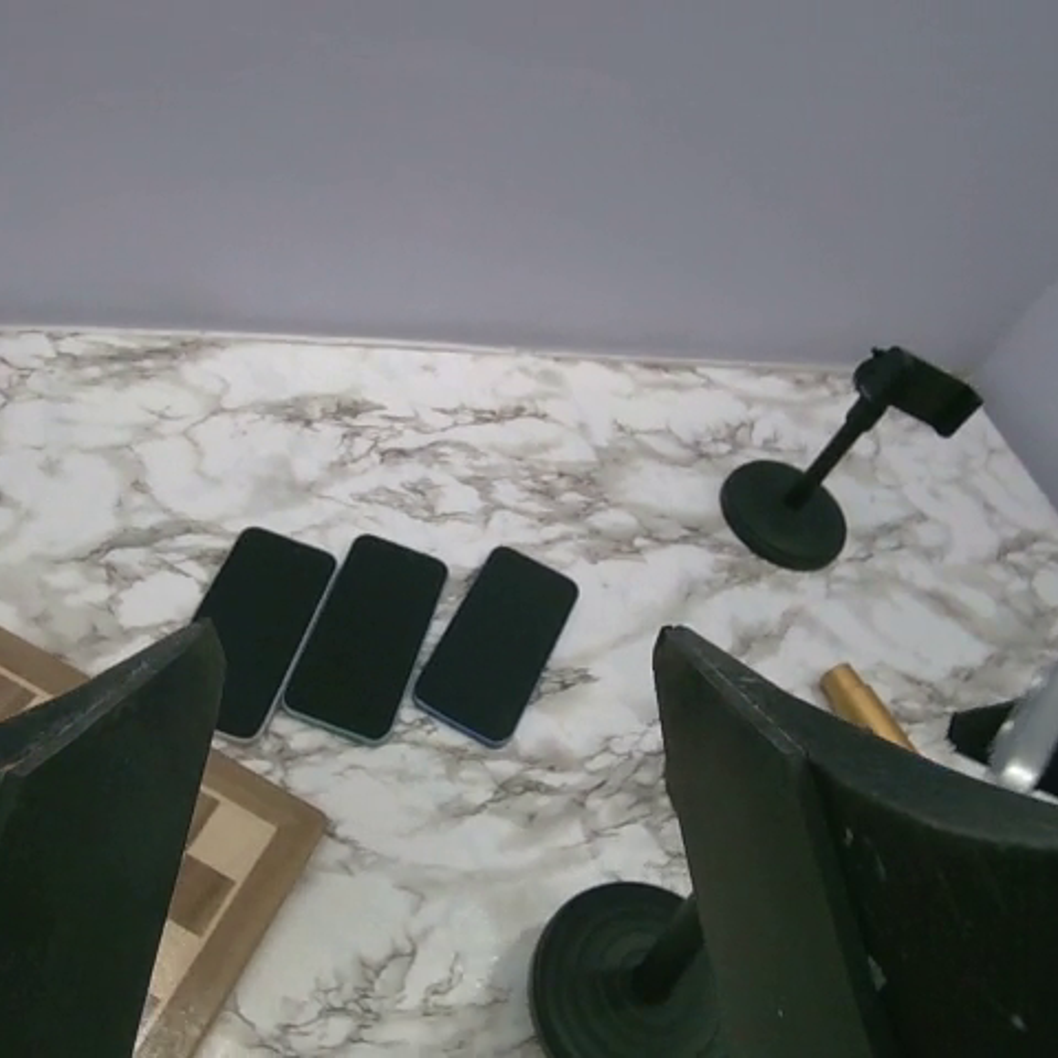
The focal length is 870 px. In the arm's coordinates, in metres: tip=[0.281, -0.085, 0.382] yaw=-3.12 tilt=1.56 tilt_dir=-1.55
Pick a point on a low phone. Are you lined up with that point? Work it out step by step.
Low phone: at (263, 596)
Going straight down, the gripper lands at: (270, 1035)
Error right in the image ≈ -0.043 m
Error up in the image ≈ 0.248 m
Image right, in the arm's axes = (cos(yaw), sin(yaw)) = (cos(-3.12), sin(-3.12)) = (-1.000, -0.022)
Image up, in the arm's axes = (-sin(yaw), cos(yaw)) = (0.022, -1.000)
Move = error right × image right + error up × image up = -0.043 × (-1.000, -0.022) + 0.248 × (0.022, -1.000) = (0.048, -0.247) m
Goal = tip + move = (0.281, -0.085) + (0.048, -0.247) = (0.329, -0.332) m
Distance to move = √(0.048² + (-0.247)²) = 0.252 m
Lined up (within 0.02 m)? 0.252 ≥ 0.02, so no
